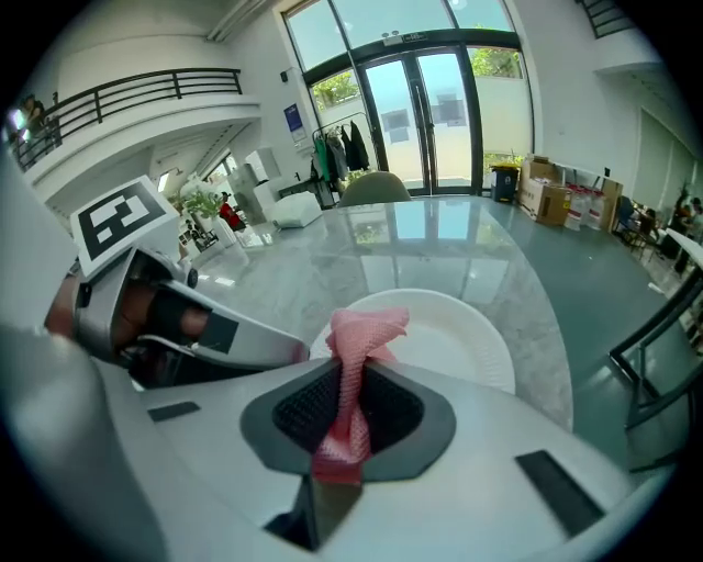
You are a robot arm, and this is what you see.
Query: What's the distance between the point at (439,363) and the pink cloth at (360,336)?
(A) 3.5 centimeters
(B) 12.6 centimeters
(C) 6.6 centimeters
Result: C
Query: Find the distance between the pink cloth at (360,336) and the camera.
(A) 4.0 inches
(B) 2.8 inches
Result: A
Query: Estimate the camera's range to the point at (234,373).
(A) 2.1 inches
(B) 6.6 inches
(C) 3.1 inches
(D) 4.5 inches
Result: C
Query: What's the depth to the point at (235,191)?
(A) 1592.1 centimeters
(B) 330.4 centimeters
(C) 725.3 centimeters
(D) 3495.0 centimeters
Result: B
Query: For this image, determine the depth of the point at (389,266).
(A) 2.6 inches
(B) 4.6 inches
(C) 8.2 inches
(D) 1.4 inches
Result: C
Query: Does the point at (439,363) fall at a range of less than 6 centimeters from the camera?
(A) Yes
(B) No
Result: B
